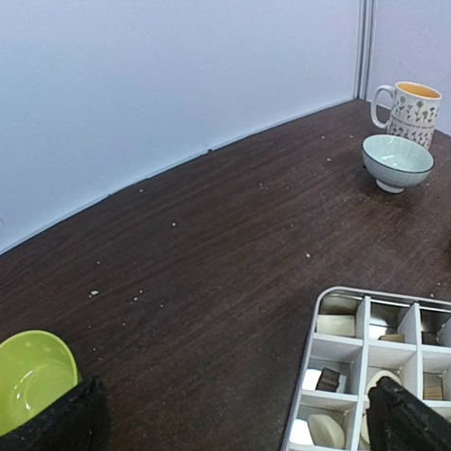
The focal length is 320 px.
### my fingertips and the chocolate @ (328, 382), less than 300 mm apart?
Yes

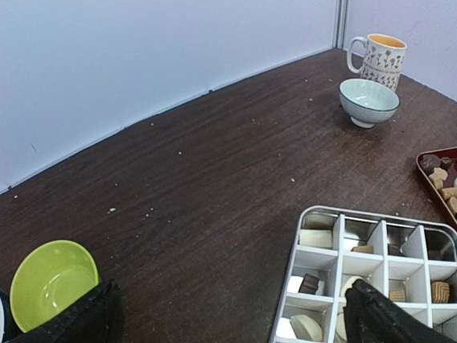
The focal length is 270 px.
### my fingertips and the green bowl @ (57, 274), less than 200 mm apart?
No

